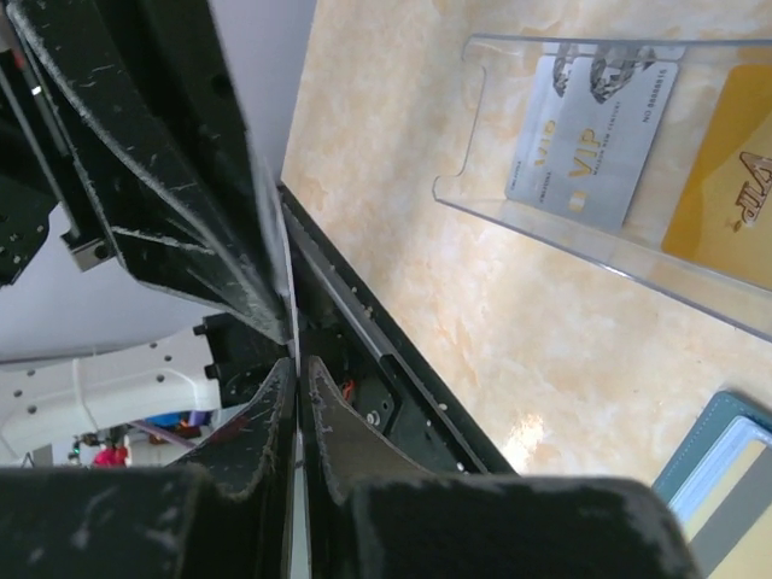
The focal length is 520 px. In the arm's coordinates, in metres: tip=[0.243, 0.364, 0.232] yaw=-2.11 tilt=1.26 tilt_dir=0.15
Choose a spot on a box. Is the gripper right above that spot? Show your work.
Box: pixel (645, 150)
Spot straight below the gripper: (705, 329)
Offset right in the picture ≈ -0.028 m
Offset up in the picture ≈ 0.090 m
Picture right, in the arm's axes = (cos(yaw), sin(yaw)) = (cos(-2.11), sin(-2.11)) = (-0.513, -0.858)
Picture up, in the arm's axes = (-sin(yaw), cos(yaw)) = (0.858, -0.513)
Move = offset right × picture right + offset up × picture up = -0.028 × (-0.513, -0.858) + 0.090 × (0.858, -0.513) = (0.092, -0.022) m
Target = tip + move = (0.243, 0.364) + (0.092, -0.022) = (0.335, 0.342) m
Distance to move = √(0.092² + (-0.022)²) = 0.095 m
Lined up (within 0.02 m)? 0.095 ≥ 0.02, so no
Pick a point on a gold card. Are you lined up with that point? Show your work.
Gold card: pixel (748, 220)
Spot straight below the gripper: (705, 329)
Offset right in the picture ≈ 0.019 m
Offset up in the picture ≈ 0.051 m
Picture right, in the arm's axes = (cos(yaw), sin(yaw)) = (cos(-2.11), sin(-2.11)) = (-0.513, -0.858)
Picture up, in the arm's axes = (-sin(yaw), cos(yaw)) = (0.858, -0.513)
Move = offset right × picture right + offset up × picture up = 0.019 × (-0.513, -0.858) + 0.051 × (0.858, -0.513) = (0.034, -0.042) m
Target = tip + move = (0.243, 0.364) + (0.034, -0.042) = (0.277, 0.322) m
Distance to move = √(0.034² + (-0.042)²) = 0.054 m
Lined up (within 0.02 m)? 0.054 ≥ 0.02, so no
